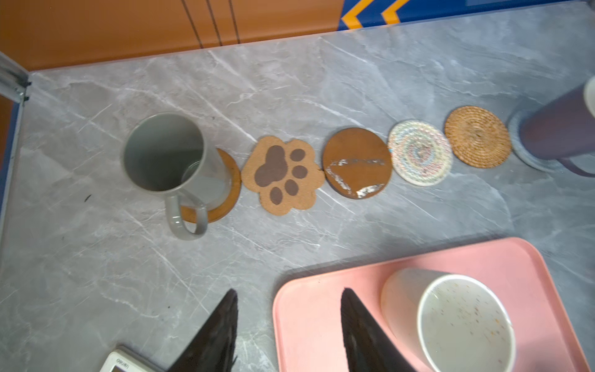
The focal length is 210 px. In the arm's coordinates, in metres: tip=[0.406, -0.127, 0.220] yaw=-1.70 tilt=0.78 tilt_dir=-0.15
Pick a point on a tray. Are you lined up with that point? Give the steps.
Tray: pixel (505, 262)
Spot straight below the gripper: (284, 270)
Offset right in the picture ≈ 0.315 m
Offset up in the picture ≈ 0.007 m
Picture right, in the arm's axes = (cos(yaw), sin(yaw)) = (cos(-1.70), sin(-1.70)) = (-0.129, -0.992)
Picture up, in the arm's axes = (-sin(yaw), cos(yaw)) = (0.992, -0.129)
Move = offset right · picture right + offset up · picture up = 0.315 · (-0.129, -0.992) + 0.007 · (0.992, -0.129) = (-0.034, -0.313) m
Goal = tip + move = (0.406, -0.127) + (-0.034, -0.313) = (0.372, -0.440) m
Length of the move = √((-0.034)² + (-0.313)²) = 0.315 m
Lined up (within 0.02 m)? 0.315 ≥ 0.02, so no
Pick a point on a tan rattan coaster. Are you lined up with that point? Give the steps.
Tan rattan coaster: pixel (476, 132)
Spot straight below the gripper: (284, 270)
Offset right in the picture ≈ 0.321 m
Offset up in the picture ≈ 0.199 m
Picture right, in the arm's axes = (cos(yaw), sin(yaw)) = (cos(-1.70), sin(-1.70)) = (-0.129, -0.992)
Picture up, in the arm's axes = (-sin(yaw), cos(yaw)) = (0.992, -0.129)
Move = offset right · picture right + offset up · picture up = 0.321 · (-0.129, -0.992) + 0.199 · (0.992, -0.129) = (0.156, -0.344) m
Goal = tip + move = (0.406, -0.127) + (0.156, -0.344) = (0.562, -0.471) m
Length of the move = √(0.156² + (-0.344)²) = 0.378 m
Lined up (within 0.02 m)? 0.378 ≥ 0.02, so no
